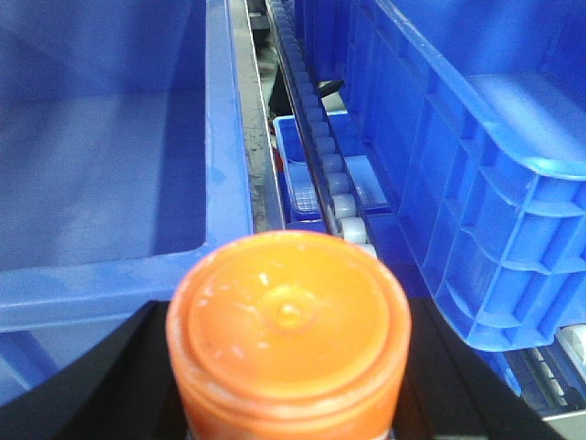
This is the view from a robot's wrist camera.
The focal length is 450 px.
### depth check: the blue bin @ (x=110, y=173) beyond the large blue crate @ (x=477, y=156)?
Yes

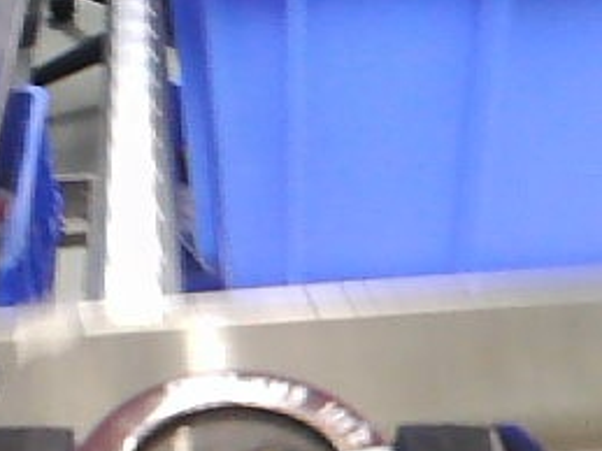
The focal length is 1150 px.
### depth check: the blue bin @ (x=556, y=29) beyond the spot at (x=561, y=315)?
No

